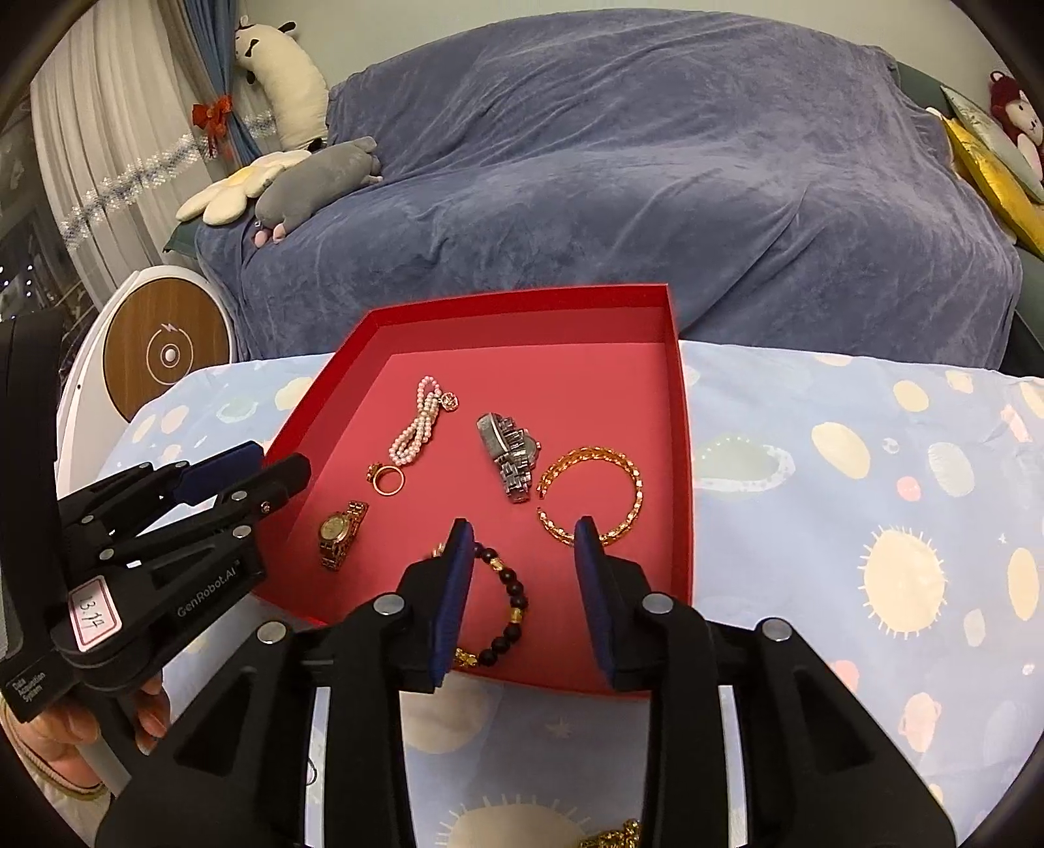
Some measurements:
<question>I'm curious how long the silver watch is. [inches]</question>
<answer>1.7 inches</answer>
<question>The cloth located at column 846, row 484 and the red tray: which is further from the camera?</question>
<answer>the red tray</answer>
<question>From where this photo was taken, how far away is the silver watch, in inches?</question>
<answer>8.7 inches</answer>
